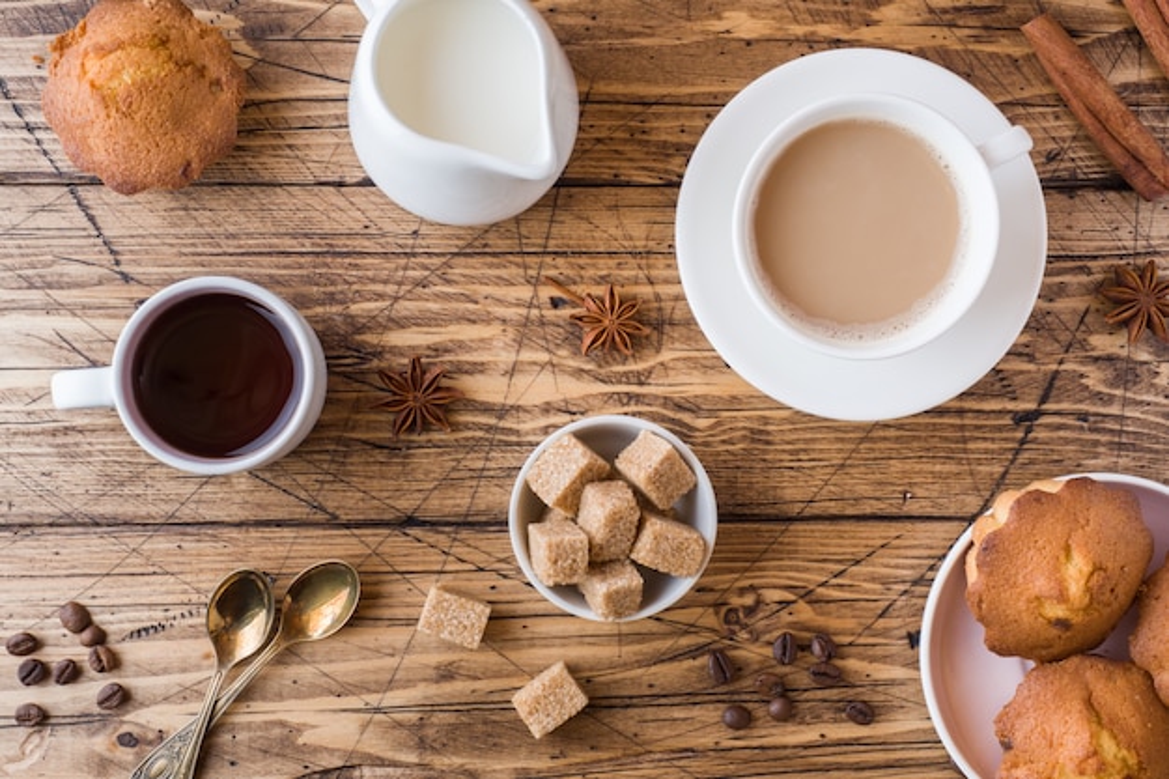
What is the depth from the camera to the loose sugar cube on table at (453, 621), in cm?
67.9
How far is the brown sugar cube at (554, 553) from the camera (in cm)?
65.1
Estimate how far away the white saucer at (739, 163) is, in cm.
65.4
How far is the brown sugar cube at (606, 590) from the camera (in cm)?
65.7
